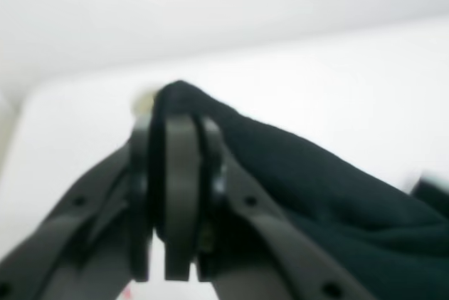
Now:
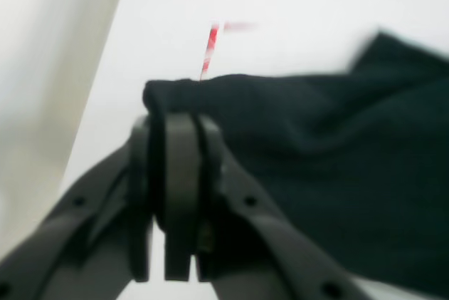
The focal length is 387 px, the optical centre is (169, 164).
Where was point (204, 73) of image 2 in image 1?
hidden
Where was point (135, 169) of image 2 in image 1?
on the gripper
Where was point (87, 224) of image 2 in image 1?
on the gripper
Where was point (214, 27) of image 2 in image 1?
hidden
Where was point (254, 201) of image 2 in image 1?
on the gripper
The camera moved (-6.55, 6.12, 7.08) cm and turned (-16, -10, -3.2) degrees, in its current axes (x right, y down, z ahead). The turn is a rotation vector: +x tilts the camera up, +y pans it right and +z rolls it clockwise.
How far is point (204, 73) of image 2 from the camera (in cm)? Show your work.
Same point in image 1: hidden, so can't triangulate
Depth ≈ 42.8 cm
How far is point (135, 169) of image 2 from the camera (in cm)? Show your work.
Same point in image 1: it moves with the camera, so can't triangulate
Depth ≈ 9.5 cm
